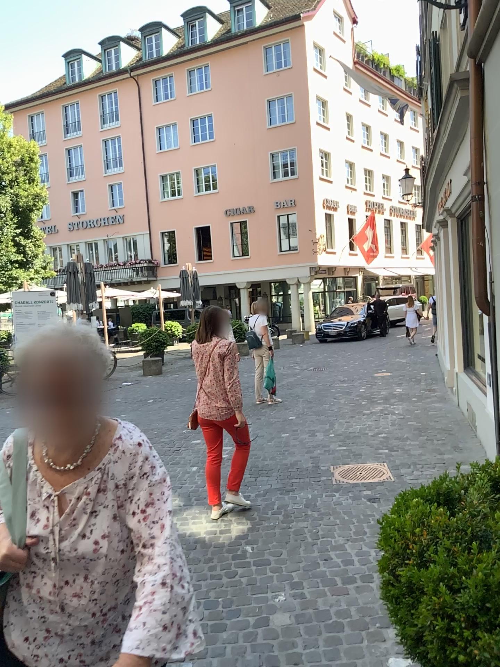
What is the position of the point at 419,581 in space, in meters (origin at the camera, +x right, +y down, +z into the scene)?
(0.36, 0.53, 1.18)

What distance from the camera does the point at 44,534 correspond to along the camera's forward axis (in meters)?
1.32

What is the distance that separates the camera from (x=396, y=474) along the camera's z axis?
15.3ft

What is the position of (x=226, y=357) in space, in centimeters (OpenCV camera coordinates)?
(-18, 19, 416)

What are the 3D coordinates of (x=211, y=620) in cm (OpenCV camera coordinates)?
(-20, 147, 282)

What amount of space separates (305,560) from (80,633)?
2.27 metres

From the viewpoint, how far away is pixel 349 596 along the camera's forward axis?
2.90m

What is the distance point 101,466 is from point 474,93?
14.1 feet

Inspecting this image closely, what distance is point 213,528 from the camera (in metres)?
4.02

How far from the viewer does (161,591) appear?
1.27m

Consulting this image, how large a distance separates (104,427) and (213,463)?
9.87 feet

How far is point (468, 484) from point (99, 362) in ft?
3.30

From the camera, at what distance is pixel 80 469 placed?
133 centimetres

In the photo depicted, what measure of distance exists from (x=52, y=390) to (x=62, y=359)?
7 centimetres

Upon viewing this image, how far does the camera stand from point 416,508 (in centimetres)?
138

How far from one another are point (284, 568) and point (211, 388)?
140cm

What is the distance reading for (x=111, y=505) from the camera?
130 cm

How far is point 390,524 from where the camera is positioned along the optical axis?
1371mm
